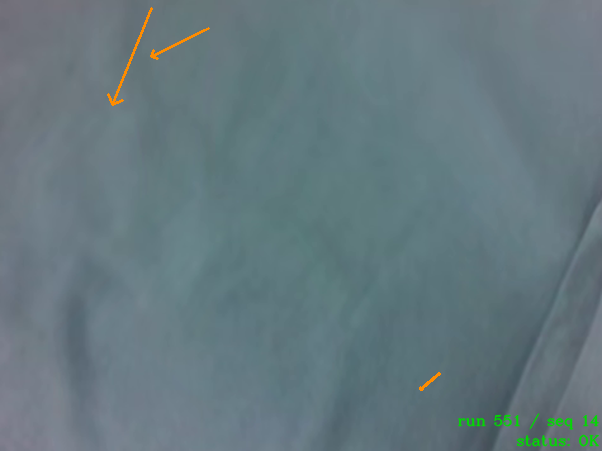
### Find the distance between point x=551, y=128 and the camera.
235 millimeters

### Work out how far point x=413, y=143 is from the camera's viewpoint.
232 millimeters

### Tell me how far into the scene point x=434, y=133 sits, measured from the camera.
233 millimeters

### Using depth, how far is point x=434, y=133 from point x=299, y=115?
41 millimeters

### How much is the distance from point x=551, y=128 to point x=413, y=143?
43 millimeters

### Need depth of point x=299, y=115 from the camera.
233 millimeters

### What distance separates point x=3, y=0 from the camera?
237 millimeters

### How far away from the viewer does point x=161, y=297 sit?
216 millimeters

